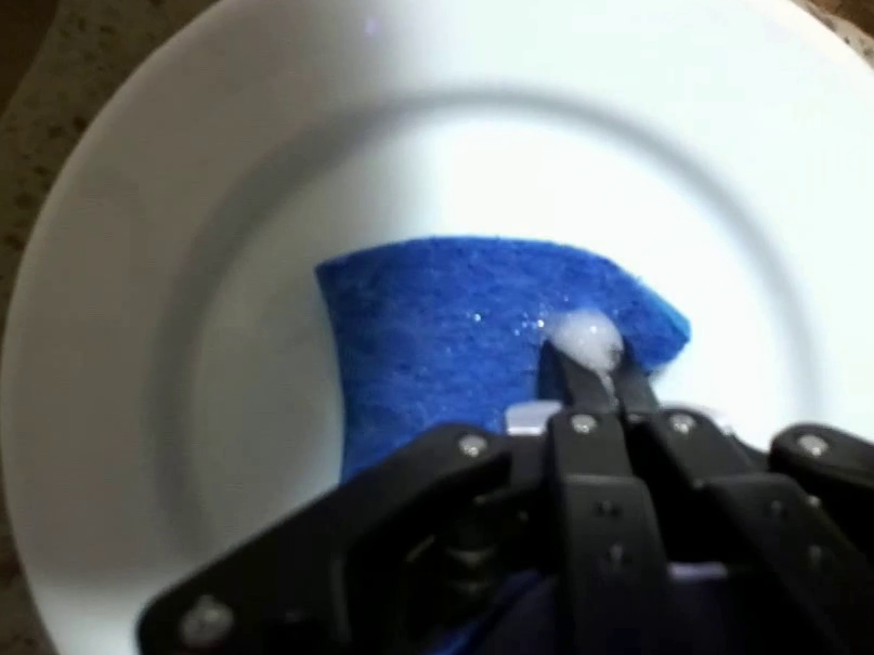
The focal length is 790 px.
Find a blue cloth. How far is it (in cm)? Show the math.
Location: (433, 344)
Edge pixels: (339, 370), (632, 274)
Size in the image = √((632 - 339)² + (370 - 274)²) = 308 px
Real size ≈ 6.9 cm
Distance from the camera = focal length · real size / size in the image = 790 · 6.9 / 308 = 17.7 cm
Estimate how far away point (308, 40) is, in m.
0.169
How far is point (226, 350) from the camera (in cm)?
18.5
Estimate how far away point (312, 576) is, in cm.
9.2
